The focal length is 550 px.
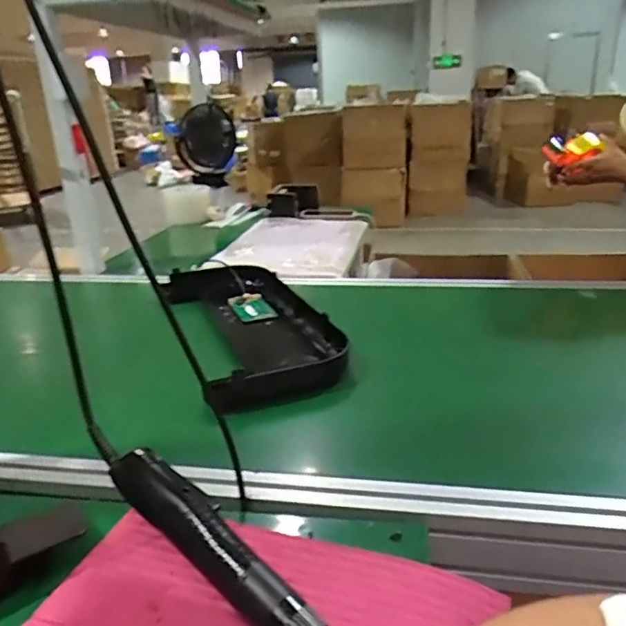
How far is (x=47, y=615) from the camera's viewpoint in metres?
0.39

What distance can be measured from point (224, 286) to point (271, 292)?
9.4 cm

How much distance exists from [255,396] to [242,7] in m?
1.23

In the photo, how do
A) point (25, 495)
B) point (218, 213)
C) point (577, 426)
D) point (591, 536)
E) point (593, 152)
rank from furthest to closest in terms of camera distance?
point (218, 213), point (593, 152), point (577, 426), point (25, 495), point (591, 536)

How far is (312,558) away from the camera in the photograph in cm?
42.9

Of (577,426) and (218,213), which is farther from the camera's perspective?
(218,213)

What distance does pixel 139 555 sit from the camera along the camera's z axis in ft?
1.45

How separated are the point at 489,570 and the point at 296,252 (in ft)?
3.11

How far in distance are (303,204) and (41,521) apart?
1393 mm

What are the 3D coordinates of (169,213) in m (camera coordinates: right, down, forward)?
(-0.456, -0.316, 1.750)

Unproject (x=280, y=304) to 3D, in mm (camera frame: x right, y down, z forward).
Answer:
(-57, -15, 973)

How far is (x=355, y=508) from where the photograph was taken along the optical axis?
498 millimetres

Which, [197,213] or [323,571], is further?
[197,213]

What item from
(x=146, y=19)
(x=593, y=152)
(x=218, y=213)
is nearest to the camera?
(x=146, y=19)

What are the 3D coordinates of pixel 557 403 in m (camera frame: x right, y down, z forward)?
(0.323, 0.119, 0.725)

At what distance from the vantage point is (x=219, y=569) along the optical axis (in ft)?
1.23

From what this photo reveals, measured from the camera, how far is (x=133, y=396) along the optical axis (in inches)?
53.91

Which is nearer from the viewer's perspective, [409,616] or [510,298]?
[409,616]

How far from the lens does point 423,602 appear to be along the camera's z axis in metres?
0.39

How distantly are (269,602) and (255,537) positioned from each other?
0.297 feet

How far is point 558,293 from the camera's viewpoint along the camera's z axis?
1.01 metres

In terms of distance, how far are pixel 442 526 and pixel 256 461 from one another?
23.1 centimetres

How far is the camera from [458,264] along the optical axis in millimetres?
2081
